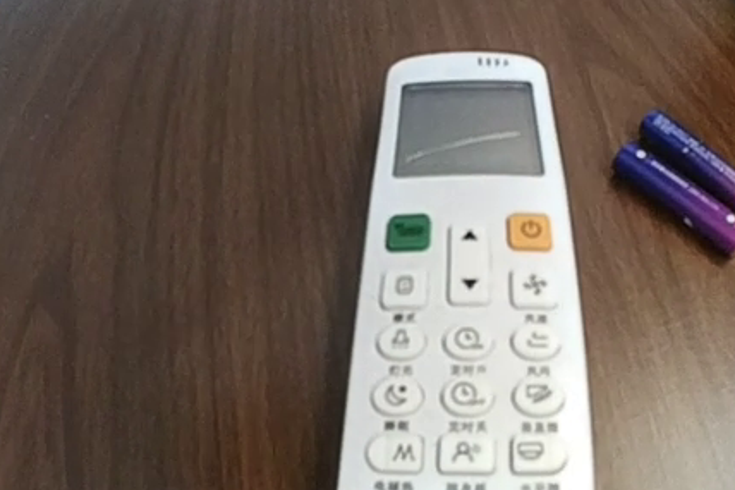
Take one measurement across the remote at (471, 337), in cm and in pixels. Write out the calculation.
Actual size: about 4.4 cm
Opposite edges: (354, 337), (583, 337)
Size in the image = 583 - 354 = 229 px
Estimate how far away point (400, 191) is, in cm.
13.2
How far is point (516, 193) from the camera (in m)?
0.128
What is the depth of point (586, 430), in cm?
9.5
